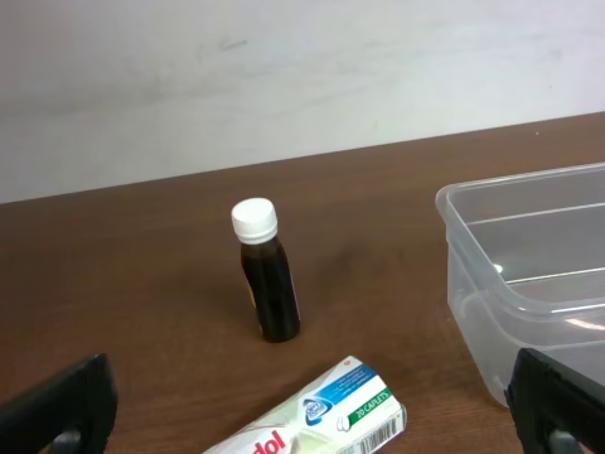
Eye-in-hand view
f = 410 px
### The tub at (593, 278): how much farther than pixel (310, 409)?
about 0.10 metres

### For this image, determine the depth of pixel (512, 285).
about 0.34 metres

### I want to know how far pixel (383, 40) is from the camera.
about 0.55 metres

